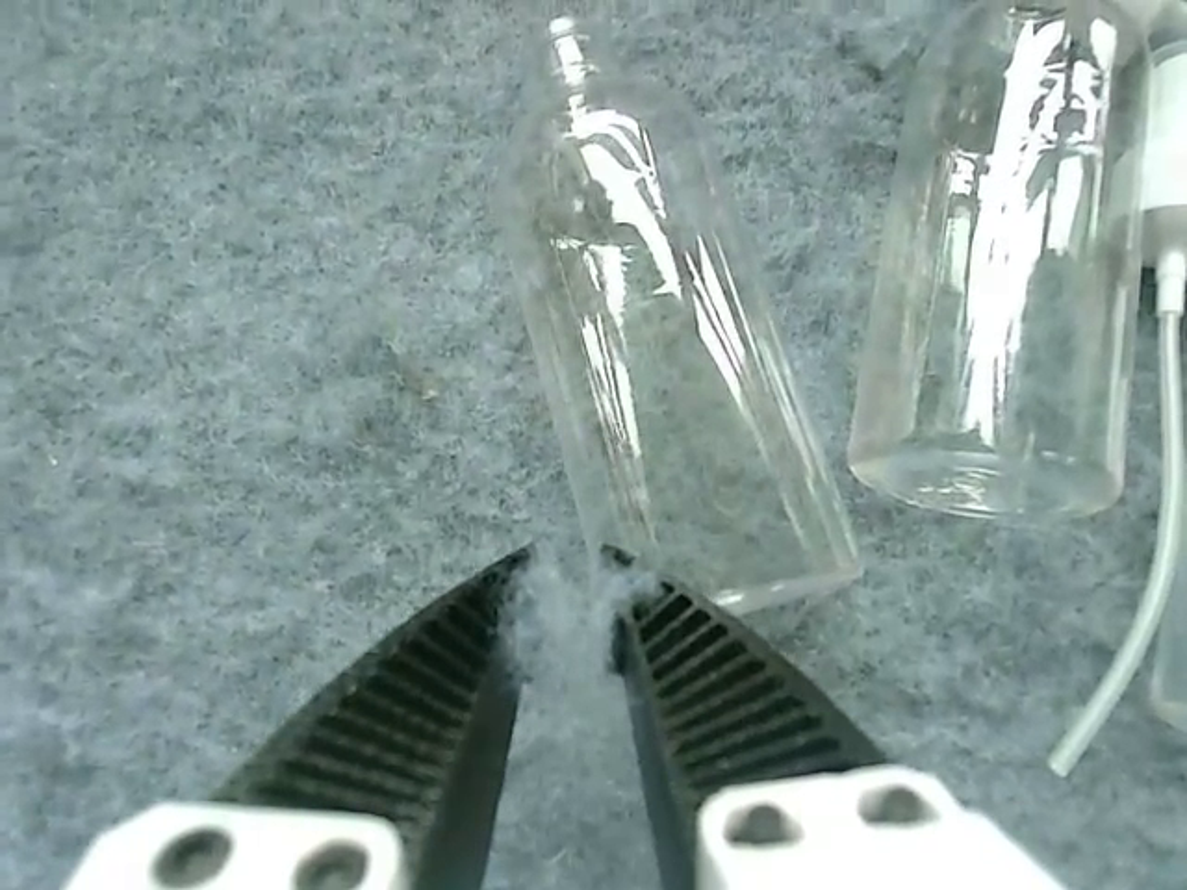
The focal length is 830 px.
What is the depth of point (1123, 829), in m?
0.15
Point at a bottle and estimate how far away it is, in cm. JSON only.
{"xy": [694, 462], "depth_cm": 16.3}
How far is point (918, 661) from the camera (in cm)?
15.4
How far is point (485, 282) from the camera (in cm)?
17.2
